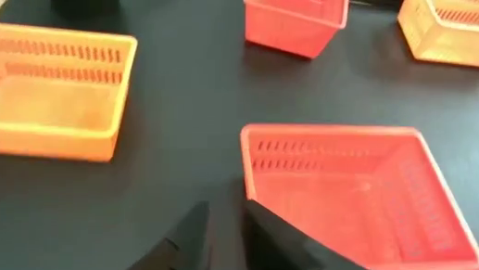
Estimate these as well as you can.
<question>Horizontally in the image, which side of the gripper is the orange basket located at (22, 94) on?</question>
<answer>left</answer>
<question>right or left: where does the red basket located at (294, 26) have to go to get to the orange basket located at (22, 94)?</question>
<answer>left</answer>
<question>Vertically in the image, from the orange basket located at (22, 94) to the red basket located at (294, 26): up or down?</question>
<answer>up</answer>
